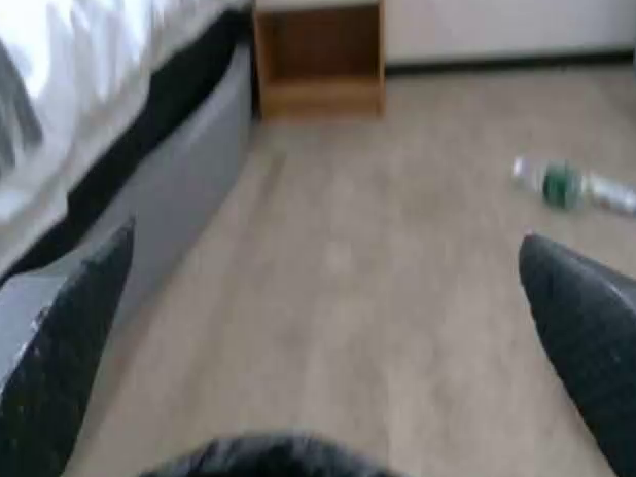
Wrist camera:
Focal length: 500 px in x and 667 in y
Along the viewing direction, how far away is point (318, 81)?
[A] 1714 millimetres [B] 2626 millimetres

A

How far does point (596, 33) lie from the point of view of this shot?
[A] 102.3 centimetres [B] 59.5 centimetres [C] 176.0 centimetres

C

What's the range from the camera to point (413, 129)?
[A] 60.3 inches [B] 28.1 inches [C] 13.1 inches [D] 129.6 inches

A

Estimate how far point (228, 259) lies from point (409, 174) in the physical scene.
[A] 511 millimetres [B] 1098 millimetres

A

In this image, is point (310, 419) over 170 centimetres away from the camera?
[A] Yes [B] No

B

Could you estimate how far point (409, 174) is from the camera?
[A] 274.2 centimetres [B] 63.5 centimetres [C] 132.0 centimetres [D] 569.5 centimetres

C

